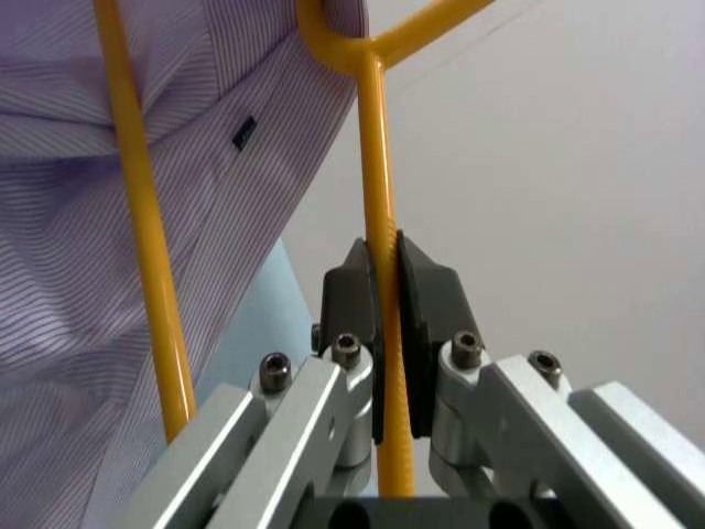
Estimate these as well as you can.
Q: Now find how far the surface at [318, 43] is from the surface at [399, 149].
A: Approximately 46.5cm.
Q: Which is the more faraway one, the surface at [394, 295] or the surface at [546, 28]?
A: The surface at [546, 28].
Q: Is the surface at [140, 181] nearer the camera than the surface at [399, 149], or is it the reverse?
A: The surface at [140, 181].
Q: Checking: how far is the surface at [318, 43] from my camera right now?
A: Approximately 15.3cm.
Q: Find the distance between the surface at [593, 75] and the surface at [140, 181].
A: Approximately 69.2cm.
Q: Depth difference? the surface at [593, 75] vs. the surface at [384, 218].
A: Approximately 44.7cm.
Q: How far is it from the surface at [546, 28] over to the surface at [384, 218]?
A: Approximately 62.3cm.
